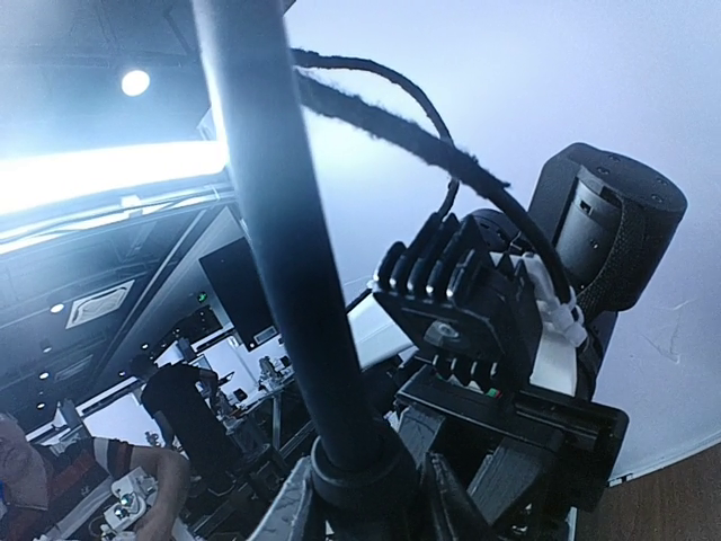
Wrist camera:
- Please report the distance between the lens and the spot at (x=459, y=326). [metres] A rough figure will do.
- That's 0.09 metres.
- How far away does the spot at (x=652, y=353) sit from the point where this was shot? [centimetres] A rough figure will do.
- Somewhere near 43 centimetres.
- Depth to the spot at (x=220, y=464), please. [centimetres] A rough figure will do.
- It's roughly 230 centimetres from the lens.
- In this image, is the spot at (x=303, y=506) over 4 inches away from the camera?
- No.
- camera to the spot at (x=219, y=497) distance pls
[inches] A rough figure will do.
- I'd estimate 91 inches.
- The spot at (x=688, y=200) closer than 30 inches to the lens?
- Yes.
